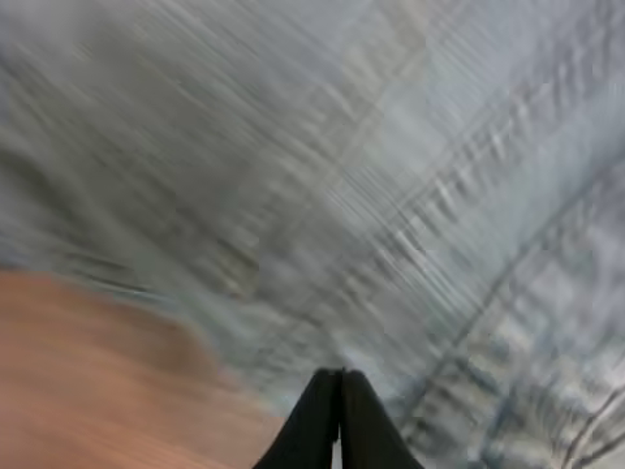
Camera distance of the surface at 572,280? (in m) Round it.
approximately 0.13 m

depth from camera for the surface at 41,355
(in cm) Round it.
approximately 26 cm

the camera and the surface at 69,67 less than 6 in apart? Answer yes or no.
no

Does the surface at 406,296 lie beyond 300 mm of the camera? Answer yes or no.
no

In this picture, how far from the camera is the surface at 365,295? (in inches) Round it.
approximately 7 in

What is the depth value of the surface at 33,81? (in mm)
approximately 207 mm

